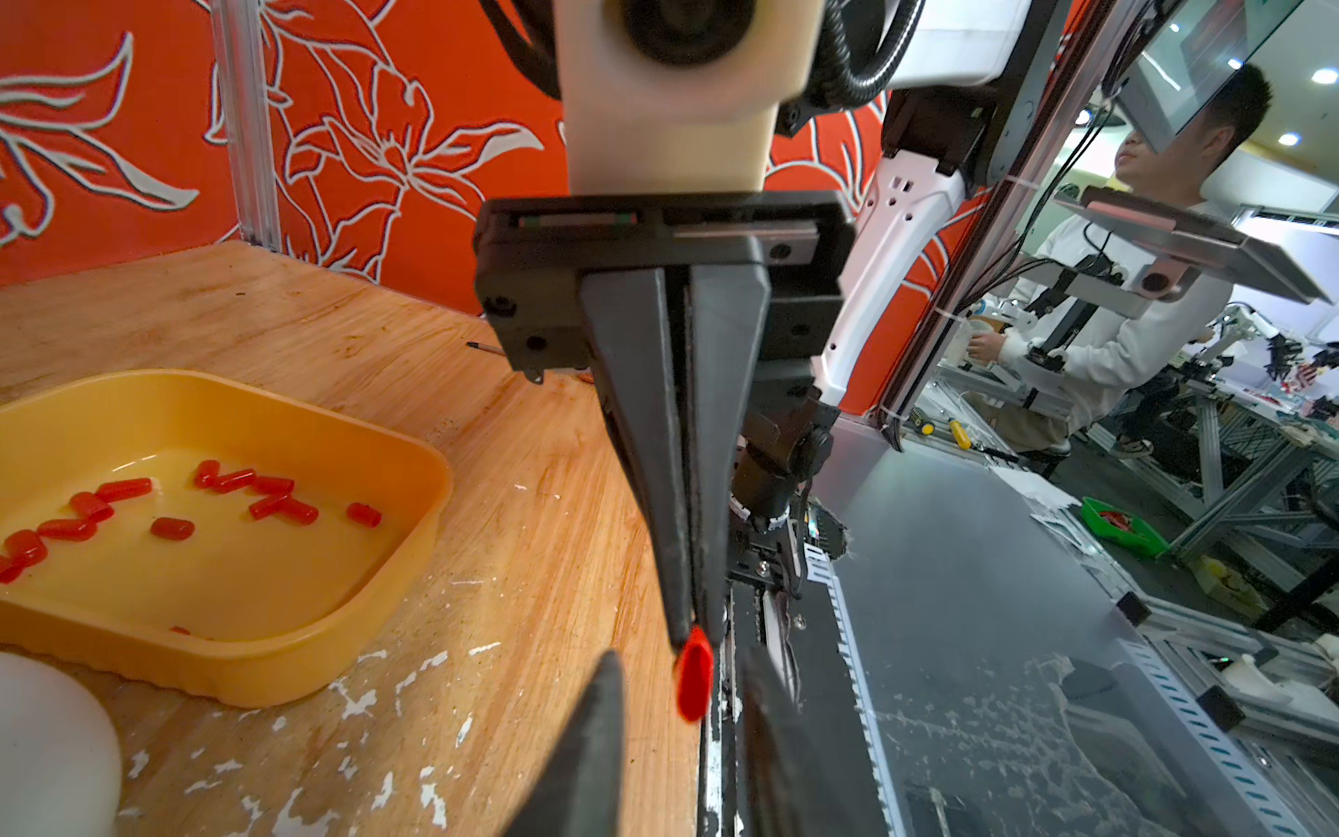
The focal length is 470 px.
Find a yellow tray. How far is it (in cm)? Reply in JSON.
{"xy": [405, 463], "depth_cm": 34.7}
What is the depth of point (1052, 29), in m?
0.296
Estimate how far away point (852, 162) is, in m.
0.633
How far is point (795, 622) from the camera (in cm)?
39.3
